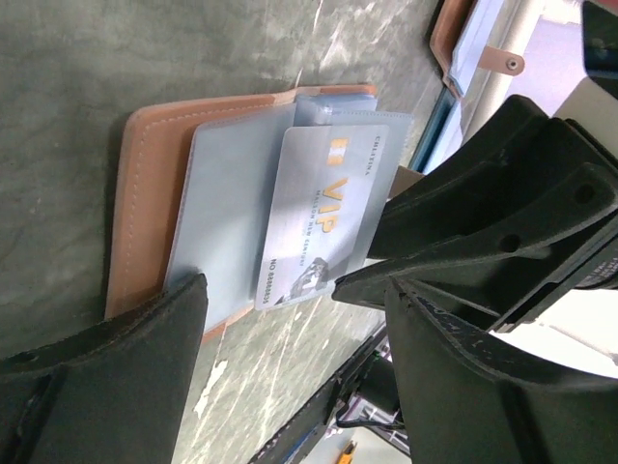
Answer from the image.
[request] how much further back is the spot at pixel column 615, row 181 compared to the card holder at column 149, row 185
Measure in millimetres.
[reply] 44 mm behind.
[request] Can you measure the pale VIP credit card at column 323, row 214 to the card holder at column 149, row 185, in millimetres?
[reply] Estimated: 83 mm.
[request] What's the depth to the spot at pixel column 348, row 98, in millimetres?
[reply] About 189 mm.
